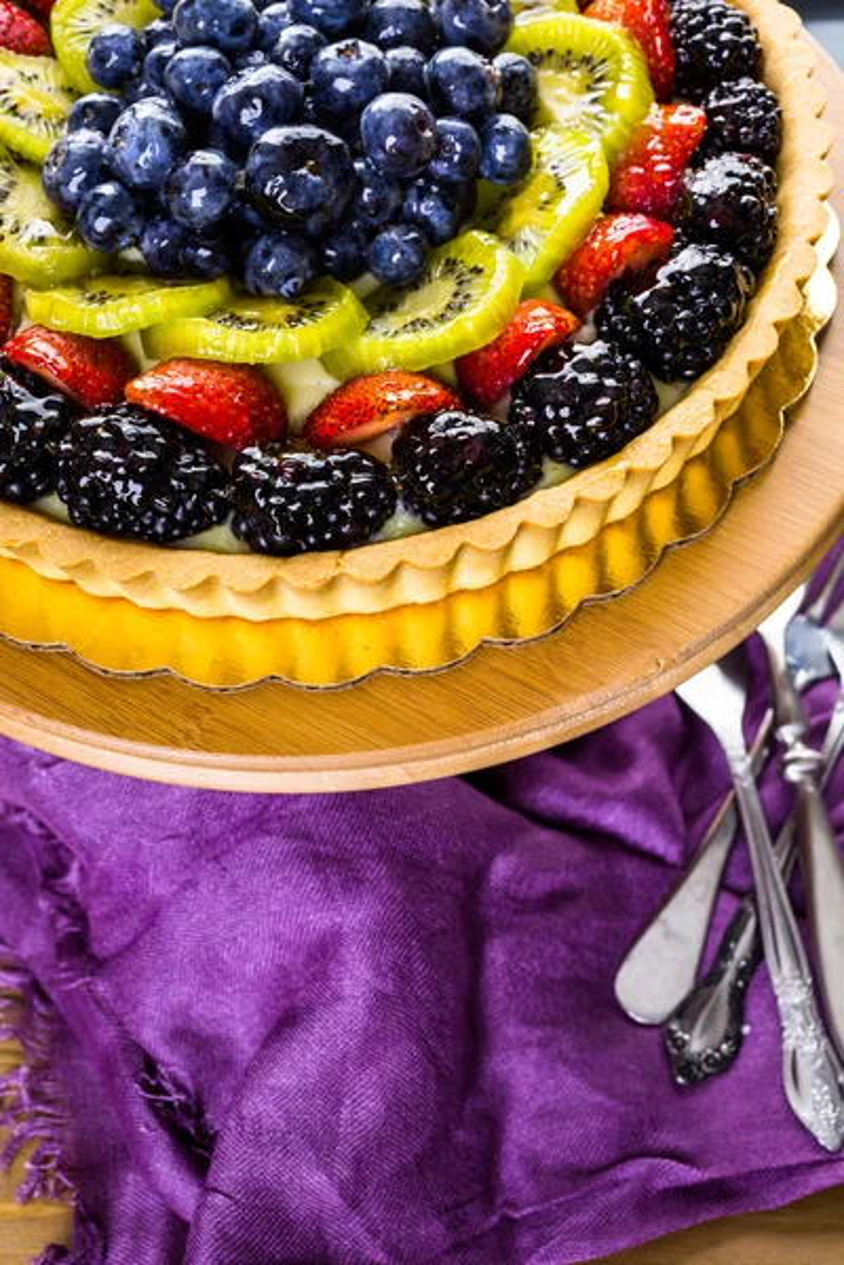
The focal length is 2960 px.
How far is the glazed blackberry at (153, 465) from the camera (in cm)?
55.7
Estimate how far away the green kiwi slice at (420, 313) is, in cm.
57.3
